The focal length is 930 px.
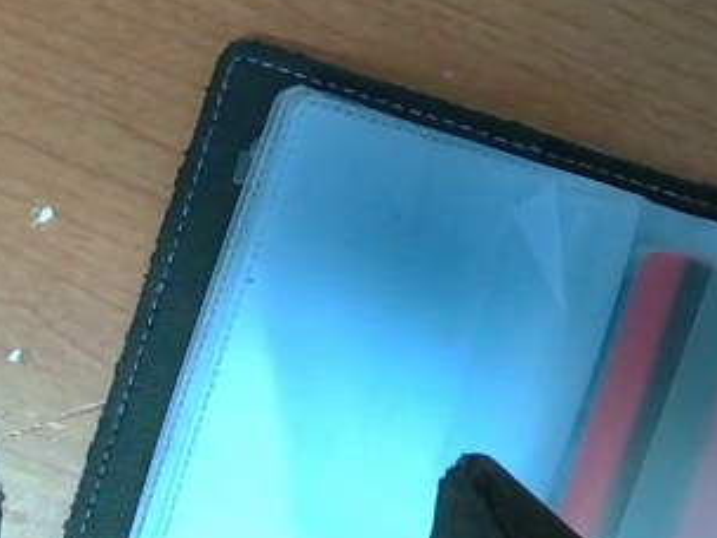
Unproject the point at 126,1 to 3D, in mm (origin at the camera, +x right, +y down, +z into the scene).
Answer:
(-42, -49, 163)

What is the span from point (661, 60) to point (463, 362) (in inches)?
2.45

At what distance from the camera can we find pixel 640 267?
160 mm

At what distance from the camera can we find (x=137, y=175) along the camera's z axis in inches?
6.55

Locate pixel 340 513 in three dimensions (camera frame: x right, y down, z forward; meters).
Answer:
(-0.004, 0.041, 0.164)

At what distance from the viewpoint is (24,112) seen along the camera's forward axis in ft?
0.540

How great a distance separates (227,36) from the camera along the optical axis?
6.45 inches

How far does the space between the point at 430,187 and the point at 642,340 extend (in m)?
0.042

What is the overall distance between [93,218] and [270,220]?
36 millimetres

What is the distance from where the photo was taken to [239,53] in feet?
0.531

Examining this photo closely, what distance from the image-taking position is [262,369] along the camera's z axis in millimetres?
159

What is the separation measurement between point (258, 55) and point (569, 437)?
0.083m

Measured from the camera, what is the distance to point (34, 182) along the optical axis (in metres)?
0.166

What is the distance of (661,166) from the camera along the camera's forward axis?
16.8 centimetres

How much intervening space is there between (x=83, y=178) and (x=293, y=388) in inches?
2.14

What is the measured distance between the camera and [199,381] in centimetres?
16.0

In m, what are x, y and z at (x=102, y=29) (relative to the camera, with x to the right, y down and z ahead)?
(-0.047, -0.044, 0.163)

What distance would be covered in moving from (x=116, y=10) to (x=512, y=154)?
75 millimetres
